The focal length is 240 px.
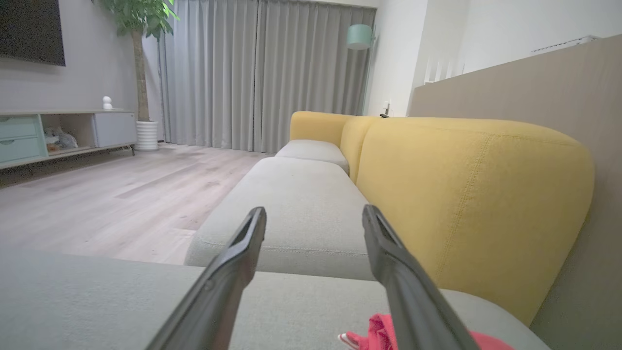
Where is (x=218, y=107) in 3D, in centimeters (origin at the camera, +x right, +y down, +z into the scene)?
(-134.8, -126.2, 346.5)

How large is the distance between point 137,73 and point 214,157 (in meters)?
1.26

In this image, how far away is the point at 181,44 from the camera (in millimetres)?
3223

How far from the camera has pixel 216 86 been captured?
3.38 m

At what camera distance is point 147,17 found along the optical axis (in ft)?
7.98

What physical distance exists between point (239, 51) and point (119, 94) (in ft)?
5.15

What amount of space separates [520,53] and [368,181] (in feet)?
2.87

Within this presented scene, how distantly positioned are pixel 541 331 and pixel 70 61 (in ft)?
11.54

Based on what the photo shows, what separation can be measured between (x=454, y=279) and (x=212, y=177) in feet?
6.77

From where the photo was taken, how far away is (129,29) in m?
2.58

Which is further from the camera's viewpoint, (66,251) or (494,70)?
(66,251)

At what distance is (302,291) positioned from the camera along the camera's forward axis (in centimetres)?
38.3

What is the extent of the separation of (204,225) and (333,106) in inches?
125.38

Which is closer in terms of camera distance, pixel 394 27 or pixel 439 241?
pixel 439 241

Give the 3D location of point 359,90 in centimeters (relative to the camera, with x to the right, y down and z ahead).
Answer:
(67.8, -147.0, 337.8)

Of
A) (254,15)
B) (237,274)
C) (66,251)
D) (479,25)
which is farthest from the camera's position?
(254,15)

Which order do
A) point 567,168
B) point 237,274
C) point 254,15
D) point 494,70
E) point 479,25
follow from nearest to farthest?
1. point 237,274
2. point 567,168
3. point 494,70
4. point 479,25
5. point 254,15

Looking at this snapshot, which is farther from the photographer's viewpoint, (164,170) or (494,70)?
(164,170)

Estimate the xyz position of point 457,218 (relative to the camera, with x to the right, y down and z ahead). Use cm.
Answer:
(30.7, 5.2, 49.8)

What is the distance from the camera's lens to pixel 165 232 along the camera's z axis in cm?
119.0

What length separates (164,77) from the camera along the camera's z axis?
3341 mm

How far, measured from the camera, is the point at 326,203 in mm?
791

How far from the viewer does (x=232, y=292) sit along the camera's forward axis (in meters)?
0.07
